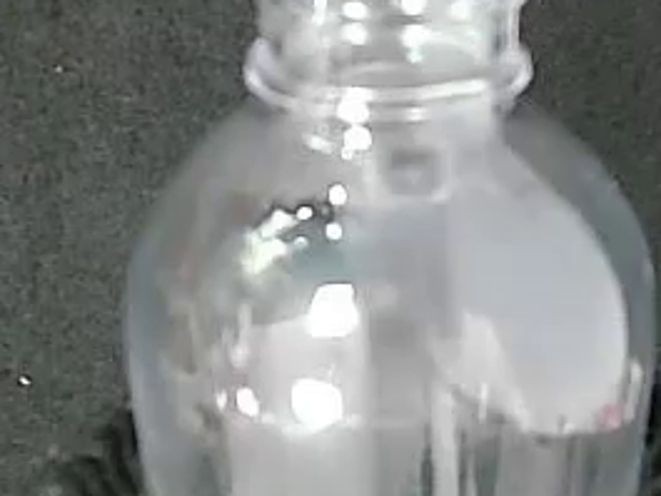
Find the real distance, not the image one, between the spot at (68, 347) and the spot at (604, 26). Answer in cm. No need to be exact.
about 10 centimetres
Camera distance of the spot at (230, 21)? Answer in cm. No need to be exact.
about 18 centimetres
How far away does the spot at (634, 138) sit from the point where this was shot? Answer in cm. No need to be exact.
about 19 centimetres
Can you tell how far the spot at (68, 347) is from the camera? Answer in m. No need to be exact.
about 0.20 metres
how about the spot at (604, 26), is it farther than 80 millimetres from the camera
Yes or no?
yes
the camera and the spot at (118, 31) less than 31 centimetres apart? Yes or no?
yes
